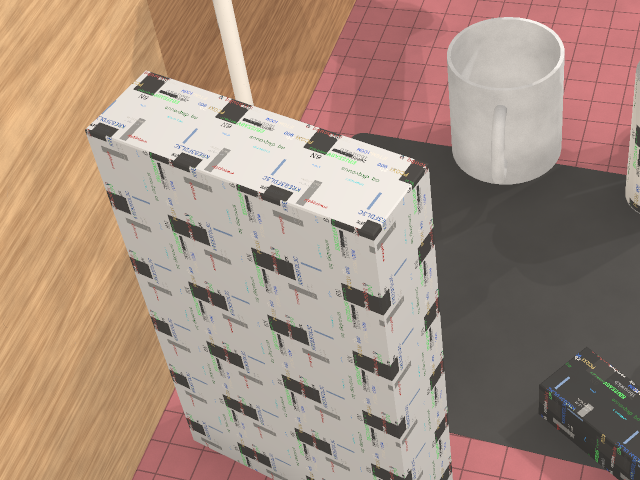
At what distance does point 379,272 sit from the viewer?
0.585 meters

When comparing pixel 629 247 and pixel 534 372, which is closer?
pixel 534 372

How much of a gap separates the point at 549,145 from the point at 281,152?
0.422 m

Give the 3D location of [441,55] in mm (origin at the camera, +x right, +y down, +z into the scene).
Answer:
(112, -170, 1117)

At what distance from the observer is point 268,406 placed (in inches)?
29.65

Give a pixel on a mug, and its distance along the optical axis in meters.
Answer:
(506, 111), 0.930 meters

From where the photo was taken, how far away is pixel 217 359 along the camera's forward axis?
0.747 metres

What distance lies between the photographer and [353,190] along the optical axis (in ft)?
1.924

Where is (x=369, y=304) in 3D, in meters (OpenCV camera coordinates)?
(0.025, 0.032, 0.608)

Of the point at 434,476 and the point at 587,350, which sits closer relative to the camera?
the point at 434,476

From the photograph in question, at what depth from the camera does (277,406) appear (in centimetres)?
74.6

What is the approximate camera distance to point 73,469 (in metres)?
1.357

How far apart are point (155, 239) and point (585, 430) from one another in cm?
31.6

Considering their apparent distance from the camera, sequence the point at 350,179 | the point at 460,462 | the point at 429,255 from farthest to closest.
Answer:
the point at 460,462
the point at 429,255
the point at 350,179

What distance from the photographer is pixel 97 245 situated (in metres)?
1.335

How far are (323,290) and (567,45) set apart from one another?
1.869 ft

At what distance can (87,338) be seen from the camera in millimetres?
1344

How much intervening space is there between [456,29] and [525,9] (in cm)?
7.0
